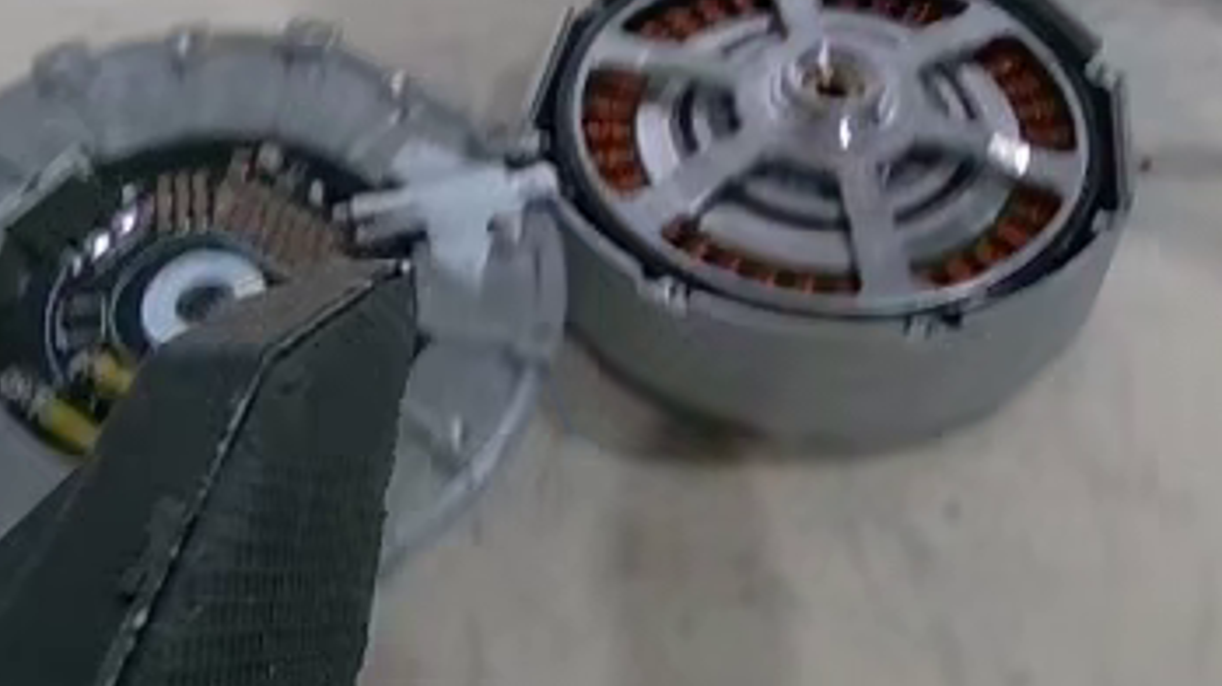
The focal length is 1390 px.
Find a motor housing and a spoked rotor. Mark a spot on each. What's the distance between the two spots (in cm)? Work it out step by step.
Motor housing: pixel (838, 348), depth: about 17.7 cm
Spoked rotor: pixel (831, 141), depth: about 19.5 cm
Offset in the image plane: about 2.7 cm
Depth offset = 19.5 - 17.7 = 1.8 cm
Total distance = sqrt(offset in the image plane^2 + depth offset^2) = sqrt(2.7^2 + 1.8^2) = 3.2 cm
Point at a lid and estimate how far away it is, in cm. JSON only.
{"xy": [155, 295], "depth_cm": 16.3}
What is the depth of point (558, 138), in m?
0.192
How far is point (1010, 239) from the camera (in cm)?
18.6
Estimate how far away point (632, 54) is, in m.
0.202
